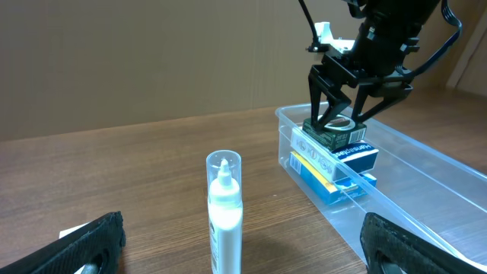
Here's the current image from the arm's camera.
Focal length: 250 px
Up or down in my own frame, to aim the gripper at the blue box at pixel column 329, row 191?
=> down
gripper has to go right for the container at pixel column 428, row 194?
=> yep
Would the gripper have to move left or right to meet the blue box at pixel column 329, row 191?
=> right
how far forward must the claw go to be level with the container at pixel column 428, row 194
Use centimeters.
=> 23.2 cm
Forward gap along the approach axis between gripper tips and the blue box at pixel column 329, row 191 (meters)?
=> 0.180 m
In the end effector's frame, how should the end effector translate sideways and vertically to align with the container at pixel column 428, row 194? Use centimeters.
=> right: 28.7 cm, down: 17.4 cm
